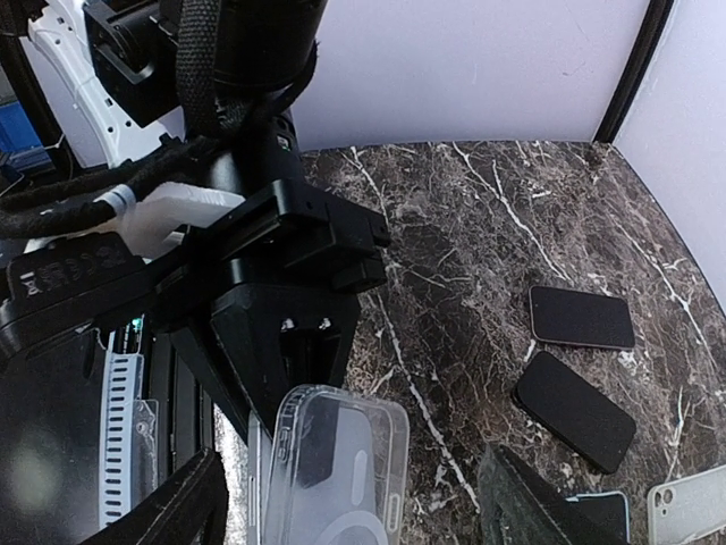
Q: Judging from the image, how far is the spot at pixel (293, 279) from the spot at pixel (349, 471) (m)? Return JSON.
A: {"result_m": 0.077}
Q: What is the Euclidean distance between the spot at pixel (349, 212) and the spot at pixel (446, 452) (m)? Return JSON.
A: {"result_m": 0.276}
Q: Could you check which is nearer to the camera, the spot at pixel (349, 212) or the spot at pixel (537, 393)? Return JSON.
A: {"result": "spot at pixel (349, 212)"}
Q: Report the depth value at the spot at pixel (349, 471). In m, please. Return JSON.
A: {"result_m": 0.138}
